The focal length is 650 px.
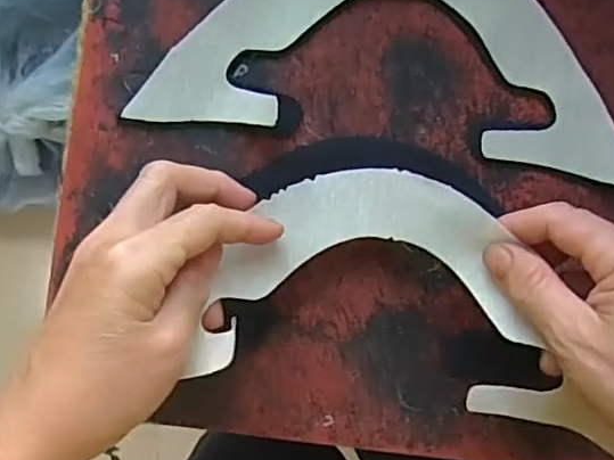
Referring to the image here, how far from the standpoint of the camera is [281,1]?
331mm

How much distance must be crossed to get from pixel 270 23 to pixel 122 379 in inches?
7.44

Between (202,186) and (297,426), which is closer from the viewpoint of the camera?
(202,186)

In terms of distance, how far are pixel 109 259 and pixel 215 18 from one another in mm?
143

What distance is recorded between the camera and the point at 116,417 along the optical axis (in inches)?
9.98

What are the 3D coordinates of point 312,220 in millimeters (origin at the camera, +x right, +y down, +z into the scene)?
(3, -5, 328)

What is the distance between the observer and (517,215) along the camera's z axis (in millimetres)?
302

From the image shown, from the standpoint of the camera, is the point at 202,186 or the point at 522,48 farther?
the point at 522,48

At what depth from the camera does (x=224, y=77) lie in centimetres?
33.4

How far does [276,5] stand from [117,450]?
1.022 m

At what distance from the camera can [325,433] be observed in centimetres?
35.3

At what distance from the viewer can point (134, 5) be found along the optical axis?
13.11 inches

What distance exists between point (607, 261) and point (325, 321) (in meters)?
0.145

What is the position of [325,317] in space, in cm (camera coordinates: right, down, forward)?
(1.0, 4.6, 34.9)

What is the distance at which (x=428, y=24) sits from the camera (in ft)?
1.110

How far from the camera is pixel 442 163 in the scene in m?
0.343

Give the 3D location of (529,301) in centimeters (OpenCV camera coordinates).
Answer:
(9.7, 3.1, 28.5)

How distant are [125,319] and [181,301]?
0.092 ft

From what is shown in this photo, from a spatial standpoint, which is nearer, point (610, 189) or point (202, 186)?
point (202, 186)

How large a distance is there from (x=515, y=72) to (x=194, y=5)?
17.2cm

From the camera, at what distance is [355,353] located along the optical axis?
13.86 inches
